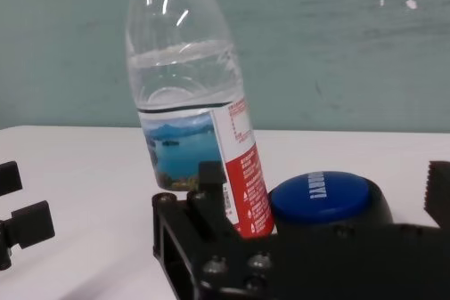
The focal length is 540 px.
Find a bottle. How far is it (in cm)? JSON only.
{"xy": [184, 75], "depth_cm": 27.8}
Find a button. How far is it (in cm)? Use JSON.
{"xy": [327, 197], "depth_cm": 34.5}
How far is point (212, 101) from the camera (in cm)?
28.3
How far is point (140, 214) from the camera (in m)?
0.48
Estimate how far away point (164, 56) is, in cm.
27.9
